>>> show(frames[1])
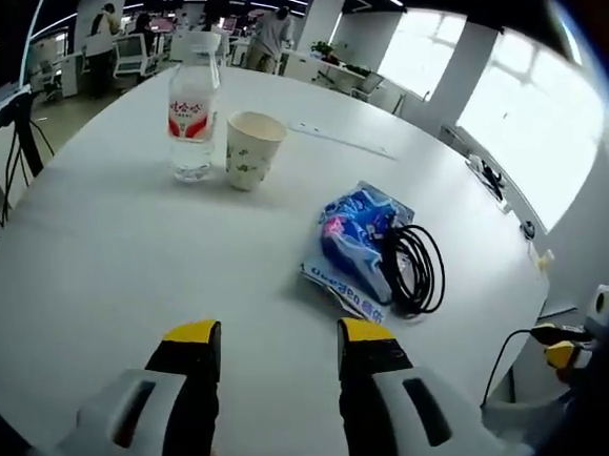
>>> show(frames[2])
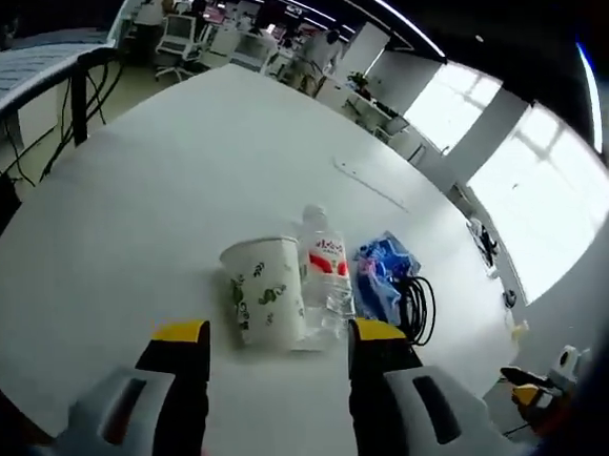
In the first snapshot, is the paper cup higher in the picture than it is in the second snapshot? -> Yes.
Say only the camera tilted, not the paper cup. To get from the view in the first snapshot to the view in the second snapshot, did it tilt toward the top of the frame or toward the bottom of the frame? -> Toward the top of the frame.
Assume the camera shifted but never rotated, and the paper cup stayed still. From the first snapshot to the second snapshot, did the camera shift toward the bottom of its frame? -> No.
